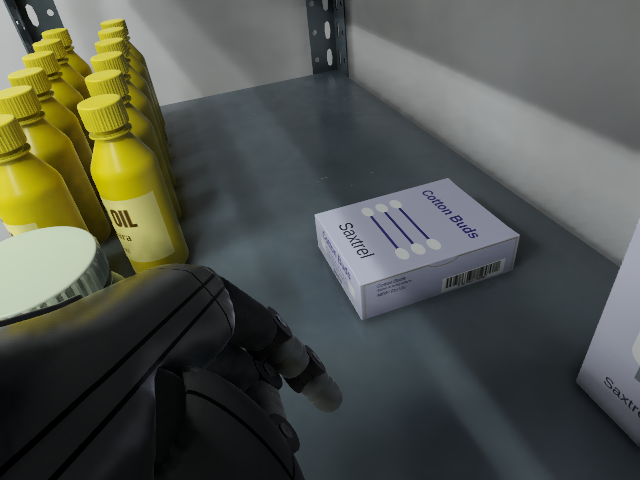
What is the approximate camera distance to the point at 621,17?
10.10 inches

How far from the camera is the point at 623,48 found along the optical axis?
0.260 metres

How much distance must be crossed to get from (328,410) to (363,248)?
144 millimetres

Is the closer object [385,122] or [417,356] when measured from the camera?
[417,356]

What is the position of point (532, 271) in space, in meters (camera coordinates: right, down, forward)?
(0.141, 0.021, 0.302)

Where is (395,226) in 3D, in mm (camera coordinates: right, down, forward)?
(51, -9, 306)

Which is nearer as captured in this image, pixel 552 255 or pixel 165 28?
pixel 552 255

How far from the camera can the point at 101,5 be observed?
656mm

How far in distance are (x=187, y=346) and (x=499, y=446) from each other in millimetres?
182

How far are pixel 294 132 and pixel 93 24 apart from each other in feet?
1.262

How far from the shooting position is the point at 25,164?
27.2 cm

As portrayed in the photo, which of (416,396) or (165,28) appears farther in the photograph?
(165,28)

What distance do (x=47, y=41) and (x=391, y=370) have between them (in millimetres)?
446

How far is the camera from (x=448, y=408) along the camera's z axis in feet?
0.750

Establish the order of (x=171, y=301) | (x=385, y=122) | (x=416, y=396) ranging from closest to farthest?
(x=171, y=301) < (x=416, y=396) < (x=385, y=122)

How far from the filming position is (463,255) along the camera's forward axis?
27.9 centimetres

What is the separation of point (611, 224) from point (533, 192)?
0.238ft

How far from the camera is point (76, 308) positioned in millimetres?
78

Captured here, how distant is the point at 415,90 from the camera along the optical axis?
50.0cm

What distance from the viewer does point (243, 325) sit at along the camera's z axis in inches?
5.12

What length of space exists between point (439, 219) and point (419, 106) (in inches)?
9.33

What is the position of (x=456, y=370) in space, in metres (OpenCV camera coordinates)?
(0.074, 0.071, 0.246)

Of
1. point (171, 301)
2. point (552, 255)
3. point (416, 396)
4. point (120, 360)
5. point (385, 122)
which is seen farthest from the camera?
point (385, 122)
